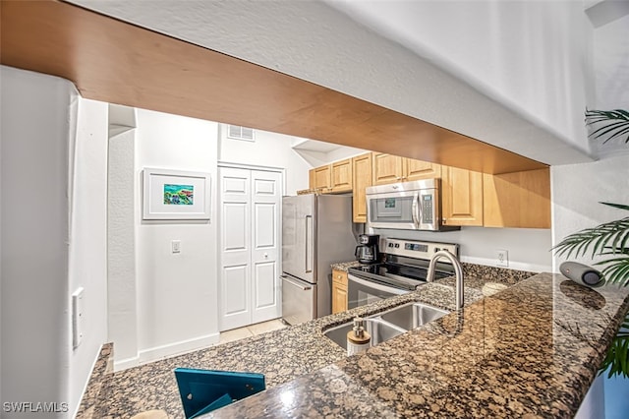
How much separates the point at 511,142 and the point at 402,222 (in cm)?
152

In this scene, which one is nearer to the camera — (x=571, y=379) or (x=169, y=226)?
(x=571, y=379)

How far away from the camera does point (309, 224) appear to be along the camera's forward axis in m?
3.02

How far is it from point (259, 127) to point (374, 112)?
0.40m

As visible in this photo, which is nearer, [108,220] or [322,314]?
[108,220]

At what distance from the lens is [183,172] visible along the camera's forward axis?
9.40 ft

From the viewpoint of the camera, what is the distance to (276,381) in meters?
0.84

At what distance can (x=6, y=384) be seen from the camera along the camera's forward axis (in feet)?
1.51

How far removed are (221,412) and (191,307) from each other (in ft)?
9.43

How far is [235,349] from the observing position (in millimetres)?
1062

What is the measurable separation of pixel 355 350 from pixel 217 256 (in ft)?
8.88

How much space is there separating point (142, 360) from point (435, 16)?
348 cm

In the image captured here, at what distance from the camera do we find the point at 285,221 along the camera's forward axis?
3527 millimetres

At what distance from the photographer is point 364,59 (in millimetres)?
461

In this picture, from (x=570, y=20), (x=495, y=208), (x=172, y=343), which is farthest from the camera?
(x=172, y=343)

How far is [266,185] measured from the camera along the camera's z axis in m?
3.68

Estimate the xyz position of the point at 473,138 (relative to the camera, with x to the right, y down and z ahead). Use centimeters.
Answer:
(61, -27, 96)

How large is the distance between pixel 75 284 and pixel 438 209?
234cm

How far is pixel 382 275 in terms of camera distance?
2398mm

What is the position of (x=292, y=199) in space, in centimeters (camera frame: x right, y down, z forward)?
(-30, -14, 338)

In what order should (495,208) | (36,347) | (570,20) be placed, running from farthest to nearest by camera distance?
(495,208) > (570,20) > (36,347)

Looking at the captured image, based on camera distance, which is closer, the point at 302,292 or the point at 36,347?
the point at 36,347

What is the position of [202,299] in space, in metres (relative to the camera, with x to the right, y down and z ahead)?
(-1.31, 1.06, 2.94)
